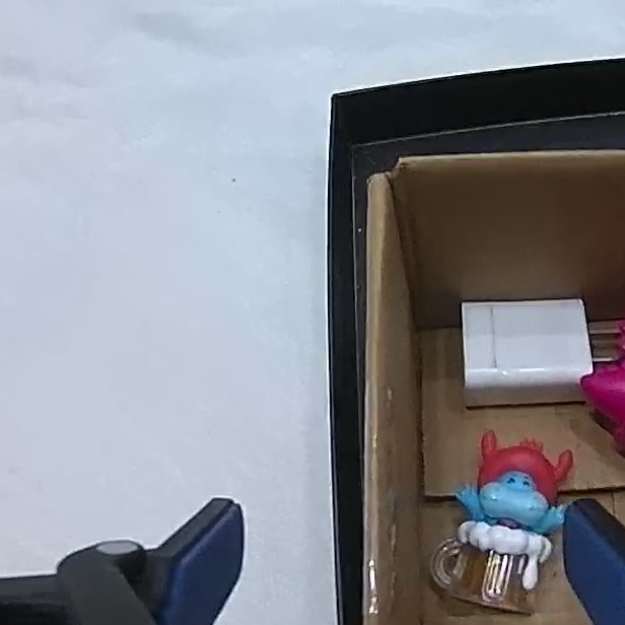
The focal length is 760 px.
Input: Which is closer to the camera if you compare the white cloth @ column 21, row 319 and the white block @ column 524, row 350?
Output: white block
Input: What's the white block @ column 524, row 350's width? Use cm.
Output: 4.5
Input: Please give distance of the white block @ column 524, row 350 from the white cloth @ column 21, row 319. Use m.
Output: 0.249
